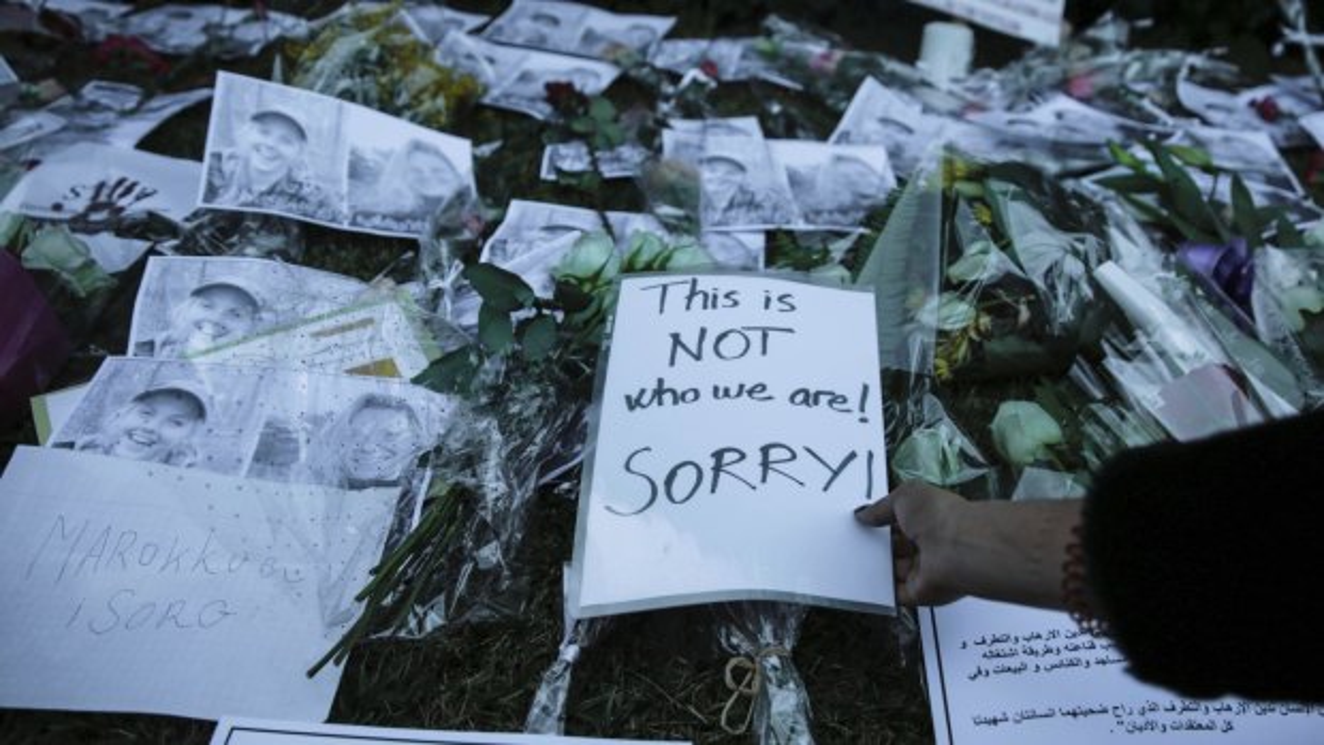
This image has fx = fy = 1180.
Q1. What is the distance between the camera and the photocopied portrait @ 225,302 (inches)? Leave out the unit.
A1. 40.6

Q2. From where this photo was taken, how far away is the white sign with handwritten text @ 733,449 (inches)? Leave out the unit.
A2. 34.5

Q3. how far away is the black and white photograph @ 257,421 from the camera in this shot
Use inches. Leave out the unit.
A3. 36.6

